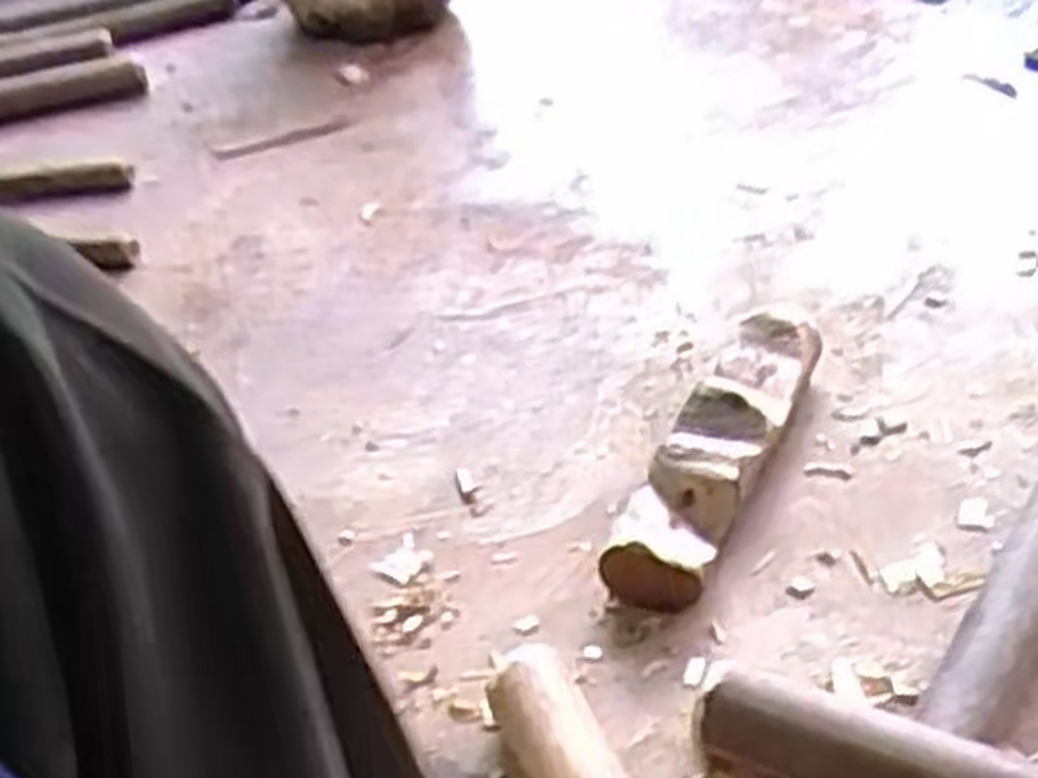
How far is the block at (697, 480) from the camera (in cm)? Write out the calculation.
Edge pixels: (788, 313), (632, 608)
True size ≈ 24.3 cm
Apparent size = √((788 − 632)² + (608 − 313)²) = 334 px
Focal length ≈ 1310 px
Depth = focal length × true size ÷ apparent size = 1310 × 24.3 ÷ 334 = 95.3 cm
